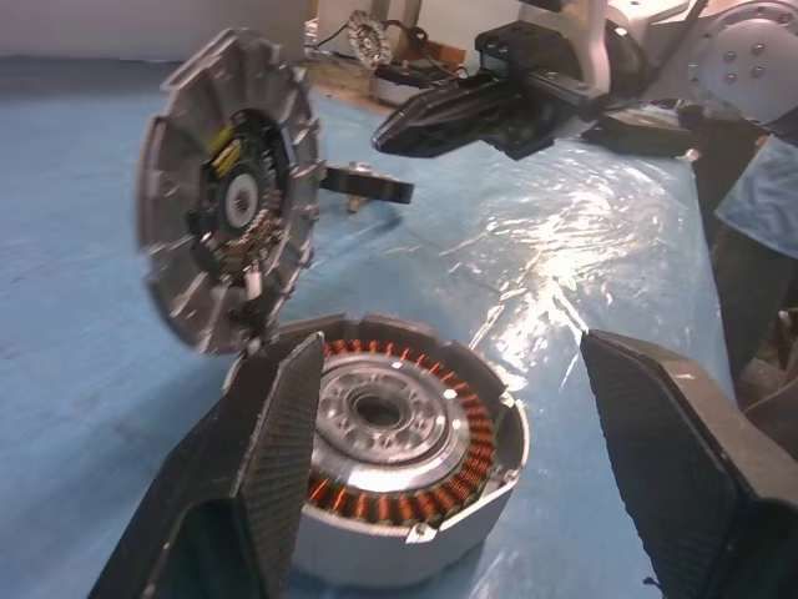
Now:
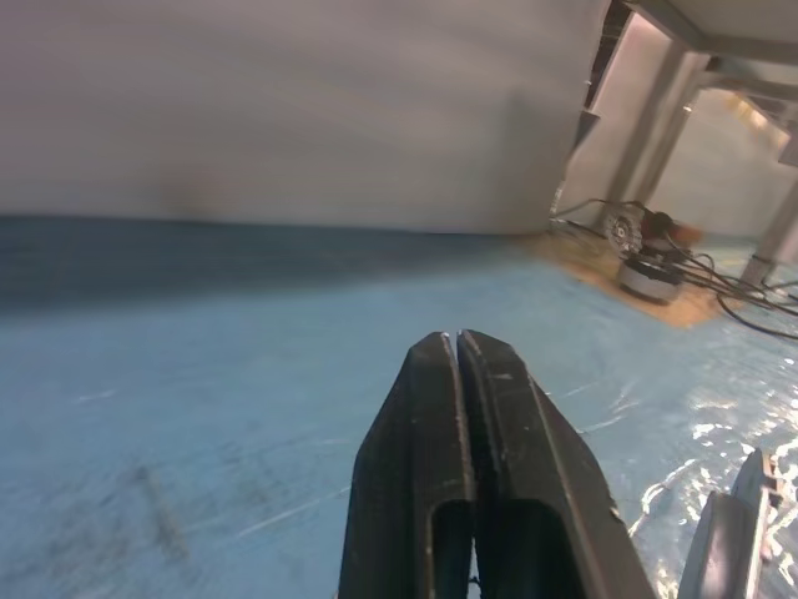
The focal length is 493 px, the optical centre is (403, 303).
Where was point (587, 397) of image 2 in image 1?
hidden
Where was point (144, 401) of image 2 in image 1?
out of view
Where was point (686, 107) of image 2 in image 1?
out of view
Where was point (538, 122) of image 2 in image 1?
out of view
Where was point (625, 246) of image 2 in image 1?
[374, 58]
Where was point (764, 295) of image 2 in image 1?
hidden
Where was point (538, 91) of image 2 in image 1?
out of view
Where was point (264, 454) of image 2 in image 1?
out of view
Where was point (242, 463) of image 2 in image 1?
out of view
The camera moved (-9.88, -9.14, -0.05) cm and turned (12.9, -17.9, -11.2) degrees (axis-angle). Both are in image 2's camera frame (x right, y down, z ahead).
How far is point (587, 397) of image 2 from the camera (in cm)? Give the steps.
In image 1: hidden, so can't triangulate
Depth ≈ 41.3 cm
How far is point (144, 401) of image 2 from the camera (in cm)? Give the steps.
In image 1: out of view, so can't triangulate
Depth ≈ 29.5 cm
